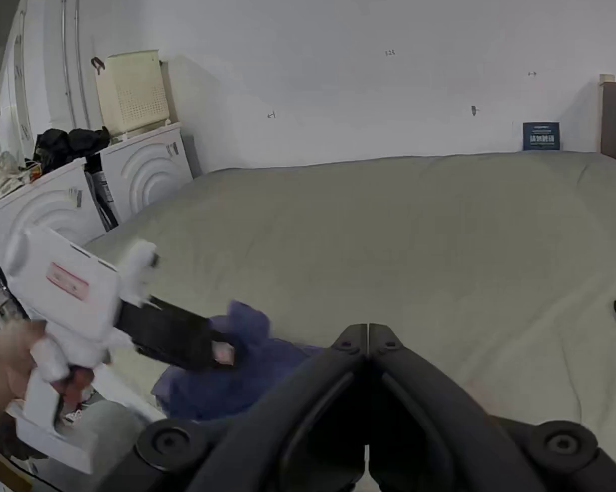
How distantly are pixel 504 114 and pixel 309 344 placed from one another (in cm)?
115.8

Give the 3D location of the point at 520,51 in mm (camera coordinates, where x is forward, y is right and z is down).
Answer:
(718, 817, -767)

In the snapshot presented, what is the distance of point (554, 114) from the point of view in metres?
0.779

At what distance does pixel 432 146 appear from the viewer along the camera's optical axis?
1100 millimetres

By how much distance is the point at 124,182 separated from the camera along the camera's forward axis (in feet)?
4.045

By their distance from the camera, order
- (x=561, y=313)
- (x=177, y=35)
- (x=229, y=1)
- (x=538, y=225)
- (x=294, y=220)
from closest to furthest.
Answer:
(x=561, y=313) < (x=538, y=225) < (x=294, y=220) < (x=229, y=1) < (x=177, y=35)

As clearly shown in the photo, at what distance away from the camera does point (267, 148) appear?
57.37 inches

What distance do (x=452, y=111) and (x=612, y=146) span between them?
69.5cm

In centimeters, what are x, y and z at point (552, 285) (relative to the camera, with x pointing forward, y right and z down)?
(32.8, 36.8, 7.9)

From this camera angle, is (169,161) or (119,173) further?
(169,161)

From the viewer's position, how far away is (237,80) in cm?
132.3

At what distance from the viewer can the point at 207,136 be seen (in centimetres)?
159.3

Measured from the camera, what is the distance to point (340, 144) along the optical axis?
1275 mm

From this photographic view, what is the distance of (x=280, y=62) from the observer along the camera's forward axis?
1178 mm

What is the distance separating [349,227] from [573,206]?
0.554 metres

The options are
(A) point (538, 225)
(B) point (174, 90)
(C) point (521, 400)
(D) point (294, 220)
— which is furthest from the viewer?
(B) point (174, 90)

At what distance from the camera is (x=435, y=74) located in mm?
933

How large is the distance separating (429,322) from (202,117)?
5.465ft

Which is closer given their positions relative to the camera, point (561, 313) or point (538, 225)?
point (561, 313)

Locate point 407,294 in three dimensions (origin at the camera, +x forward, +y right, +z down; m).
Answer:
(0.430, 0.154, 0.080)

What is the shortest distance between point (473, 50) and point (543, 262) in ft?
3.151

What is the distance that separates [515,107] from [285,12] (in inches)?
44.96
